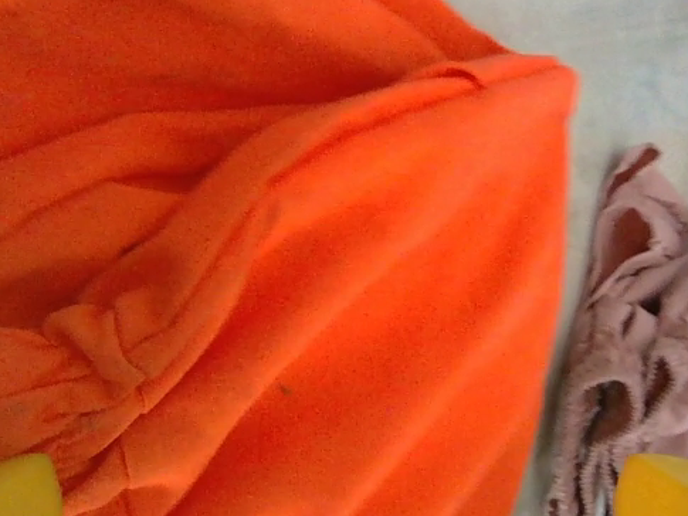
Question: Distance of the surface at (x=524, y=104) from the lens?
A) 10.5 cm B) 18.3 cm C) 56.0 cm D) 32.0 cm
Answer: B

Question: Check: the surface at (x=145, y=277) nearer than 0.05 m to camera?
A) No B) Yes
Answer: A

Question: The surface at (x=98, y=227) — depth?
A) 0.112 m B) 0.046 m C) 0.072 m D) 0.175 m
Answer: A

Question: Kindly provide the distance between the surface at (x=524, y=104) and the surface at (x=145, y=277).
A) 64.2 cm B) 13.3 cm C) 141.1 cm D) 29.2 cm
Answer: B

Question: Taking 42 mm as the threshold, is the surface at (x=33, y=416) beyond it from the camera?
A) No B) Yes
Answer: B

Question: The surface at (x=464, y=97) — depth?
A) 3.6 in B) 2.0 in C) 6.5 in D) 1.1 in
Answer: C

